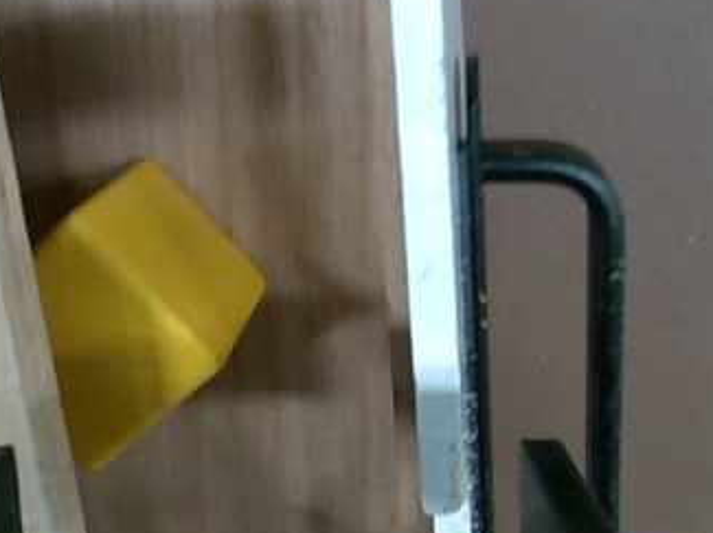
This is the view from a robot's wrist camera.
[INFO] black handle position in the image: (600, 277)
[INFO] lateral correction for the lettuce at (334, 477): Not in frame.
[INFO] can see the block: Yes.
